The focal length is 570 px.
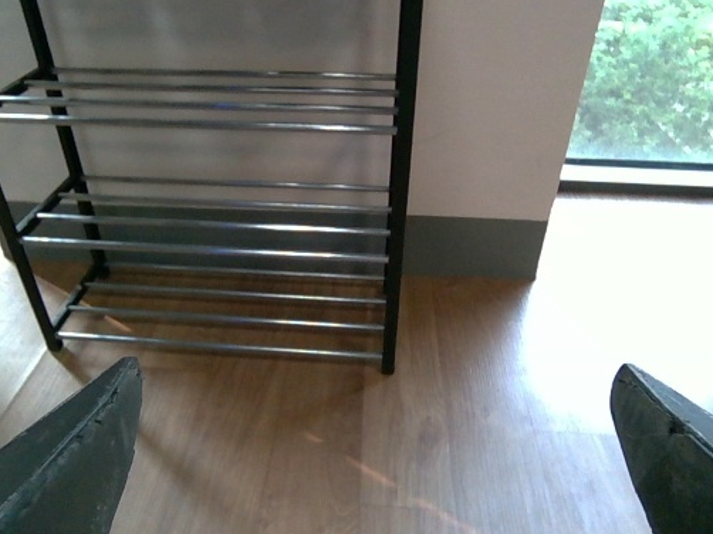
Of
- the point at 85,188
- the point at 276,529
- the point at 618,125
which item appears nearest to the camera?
the point at 276,529

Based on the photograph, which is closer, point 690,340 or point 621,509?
point 621,509

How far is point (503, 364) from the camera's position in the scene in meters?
0.845

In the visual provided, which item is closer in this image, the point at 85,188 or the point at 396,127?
the point at 396,127

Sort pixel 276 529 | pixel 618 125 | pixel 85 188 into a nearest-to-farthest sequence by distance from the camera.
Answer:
pixel 276 529, pixel 85 188, pixel 618 125

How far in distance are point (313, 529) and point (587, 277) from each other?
0.670 m

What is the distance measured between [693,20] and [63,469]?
1286 millimetres

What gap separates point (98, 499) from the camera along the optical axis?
0.270 feet

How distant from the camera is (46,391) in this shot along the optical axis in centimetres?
77.7

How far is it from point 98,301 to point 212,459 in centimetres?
39.4

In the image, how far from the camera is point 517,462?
2.328 feet

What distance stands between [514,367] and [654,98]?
0.682 metres

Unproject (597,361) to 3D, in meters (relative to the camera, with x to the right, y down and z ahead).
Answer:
(0.356, 0.140, 0.856)

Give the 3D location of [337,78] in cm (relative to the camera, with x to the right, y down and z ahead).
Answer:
(-2.7, -26.8, 79.5)

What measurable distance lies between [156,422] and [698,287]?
922 millimetres

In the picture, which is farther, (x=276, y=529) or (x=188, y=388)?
(x=188, y=388)

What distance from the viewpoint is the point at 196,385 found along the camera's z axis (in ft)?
2.606

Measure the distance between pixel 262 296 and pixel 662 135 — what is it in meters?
0.896

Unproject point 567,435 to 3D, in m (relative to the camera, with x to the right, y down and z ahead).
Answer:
(0.271, 0.216, 0.743)

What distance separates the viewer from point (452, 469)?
2.295ft

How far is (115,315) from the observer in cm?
90.7

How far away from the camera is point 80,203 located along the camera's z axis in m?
0.971

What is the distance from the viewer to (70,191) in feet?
3.094
